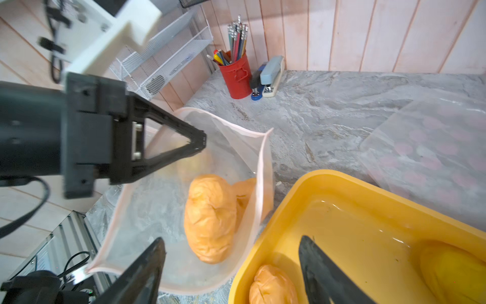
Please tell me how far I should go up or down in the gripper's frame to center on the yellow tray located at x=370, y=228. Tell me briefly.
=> It's 0.129 m down in the gripper's frame.
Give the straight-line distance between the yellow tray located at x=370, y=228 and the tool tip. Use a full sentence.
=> From the fingertips, the distance to the yellow tray located at x=370, y=228 comes to 0.275 m.
